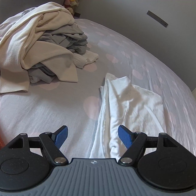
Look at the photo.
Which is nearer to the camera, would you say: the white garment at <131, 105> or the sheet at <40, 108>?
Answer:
The sheet.
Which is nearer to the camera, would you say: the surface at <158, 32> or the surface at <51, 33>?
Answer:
The surface at <51, 33>.
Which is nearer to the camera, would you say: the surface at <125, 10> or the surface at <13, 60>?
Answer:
The surface at <13, 60>.
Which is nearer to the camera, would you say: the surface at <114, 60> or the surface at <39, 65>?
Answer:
The surface at <39, 65>.
